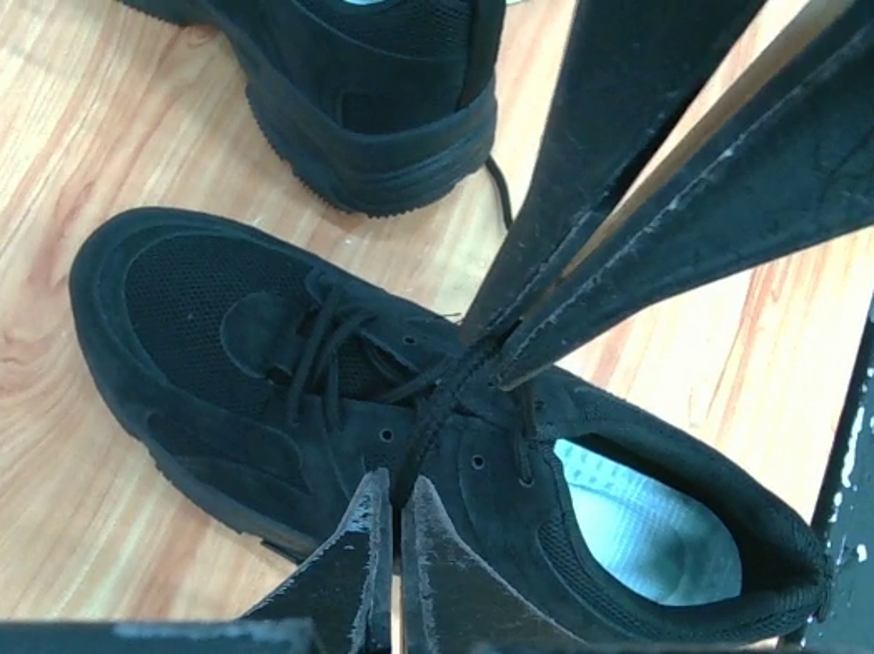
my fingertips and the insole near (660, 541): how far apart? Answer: Approximately 160 millimetres.
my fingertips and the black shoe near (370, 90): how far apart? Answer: Approximately 167 millimetres.
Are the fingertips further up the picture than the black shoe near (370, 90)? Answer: No.
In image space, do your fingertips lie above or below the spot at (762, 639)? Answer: Above.
